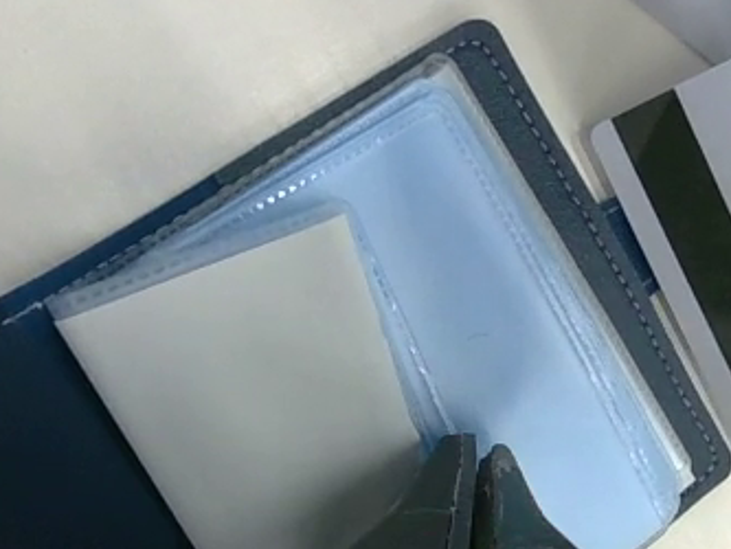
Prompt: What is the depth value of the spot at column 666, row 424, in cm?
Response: 16.4 cm.

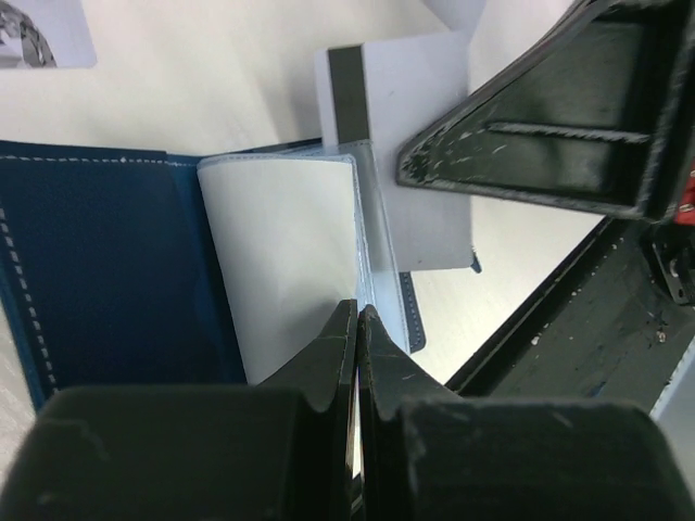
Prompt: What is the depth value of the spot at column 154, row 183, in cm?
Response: 13.1 cm.

